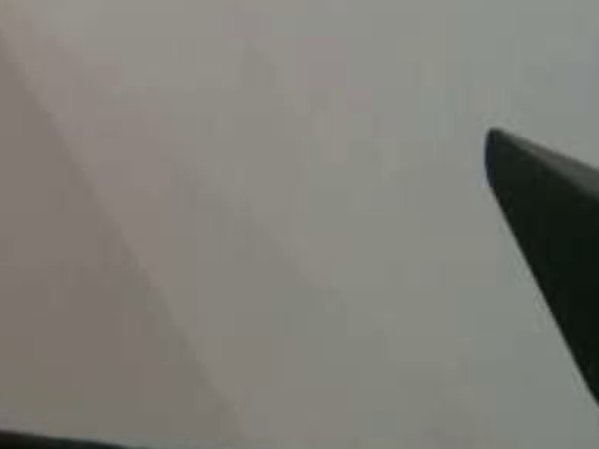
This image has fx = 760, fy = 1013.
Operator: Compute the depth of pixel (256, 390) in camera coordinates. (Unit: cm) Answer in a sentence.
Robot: Pixel (256, 390) sits about 72.8 centimeters away.
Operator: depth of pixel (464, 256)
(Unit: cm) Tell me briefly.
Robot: Somewhere near 68.0 centimeters.
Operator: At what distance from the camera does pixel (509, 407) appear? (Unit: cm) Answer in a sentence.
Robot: It's roughly 72.7 centimeters from the lens.
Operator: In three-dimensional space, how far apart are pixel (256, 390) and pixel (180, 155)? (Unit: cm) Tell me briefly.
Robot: 18.6 centimeters or so.
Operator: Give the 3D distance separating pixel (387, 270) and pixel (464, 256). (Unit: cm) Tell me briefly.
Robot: Approximately 6.1 centimeters.
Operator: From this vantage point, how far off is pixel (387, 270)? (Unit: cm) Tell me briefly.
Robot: Maybe 68.5 centimeters.
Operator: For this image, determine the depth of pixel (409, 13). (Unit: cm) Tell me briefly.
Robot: Close to 61.2 centimeters.
